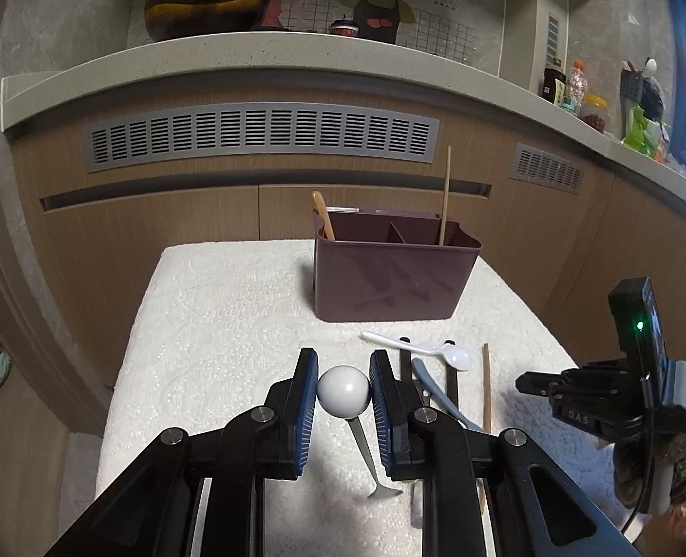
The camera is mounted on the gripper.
How much further from the camera does the spot at pixel column 265, row 264 appear to be than the spot at pixel column 217, row 406 (millimetres)? Roughly is fine.
Answer:
192 millimetres
Which sits closer to the camera, the spot at pixel column 410, row 275 or the spot at pixel column 193, row 391, in this frame?
Answer:
the spot at pixel column 193, row 391
What distance separates the spot at pixel column 535, row 434 from the camera (millimetres)? Roughly is fine.
Answer:
225 millimetres
Say the depth of the spot at pixel column 465, row 224. (in millimetres) Roughly is fine.
Answer:
565 millimetres
the camera and the spot at pixel column 438, row 159 more than 320 millimetres apart? (Y/N)
Answer:
Y
